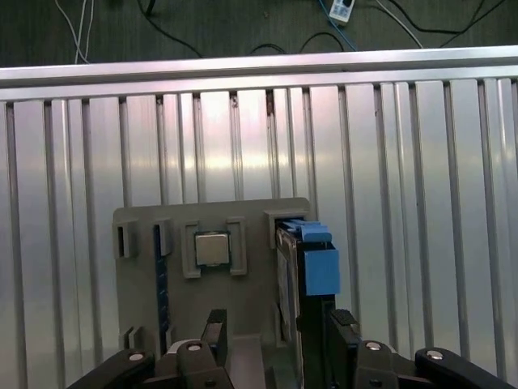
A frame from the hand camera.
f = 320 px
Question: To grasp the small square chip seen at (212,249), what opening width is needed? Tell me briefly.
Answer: Probably around 0.033m.

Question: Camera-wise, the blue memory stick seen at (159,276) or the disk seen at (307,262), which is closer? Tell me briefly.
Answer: Pretty sure it's the disk.

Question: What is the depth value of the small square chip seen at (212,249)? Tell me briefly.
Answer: Its depth is about 0.325m.

